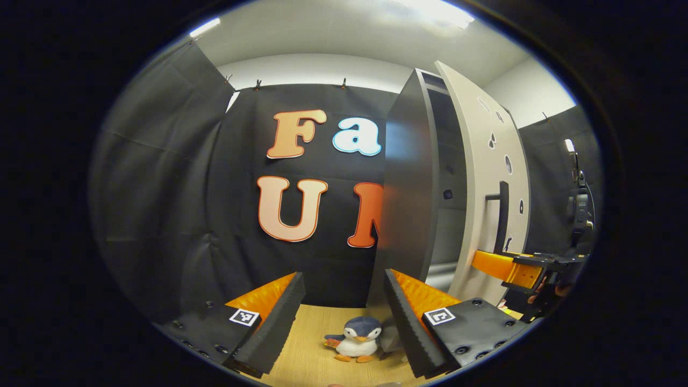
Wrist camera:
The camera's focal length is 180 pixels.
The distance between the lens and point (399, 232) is 0.40 meters.
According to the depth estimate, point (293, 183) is 0.71 meters from the camera.
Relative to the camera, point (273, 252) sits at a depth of 0.68 meters.
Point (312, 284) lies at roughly 0.67 meters from the camera.
